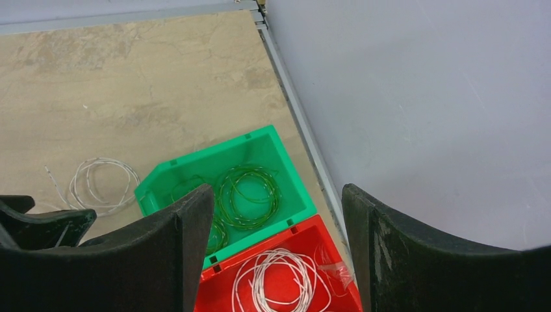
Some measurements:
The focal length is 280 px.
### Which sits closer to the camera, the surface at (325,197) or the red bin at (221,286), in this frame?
The red bin at (221,286)

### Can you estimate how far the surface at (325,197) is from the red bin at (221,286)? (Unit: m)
0.188 metres

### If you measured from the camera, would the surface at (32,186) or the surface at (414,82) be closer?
The surface at (414,82)

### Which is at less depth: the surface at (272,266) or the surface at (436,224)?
The surface at (436,224)

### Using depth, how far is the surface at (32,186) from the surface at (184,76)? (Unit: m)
0.245 metres

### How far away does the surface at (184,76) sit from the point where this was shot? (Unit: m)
0.440 metres

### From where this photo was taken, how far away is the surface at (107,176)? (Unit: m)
0.367 metres

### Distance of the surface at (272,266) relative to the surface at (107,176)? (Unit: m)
0.245 metres

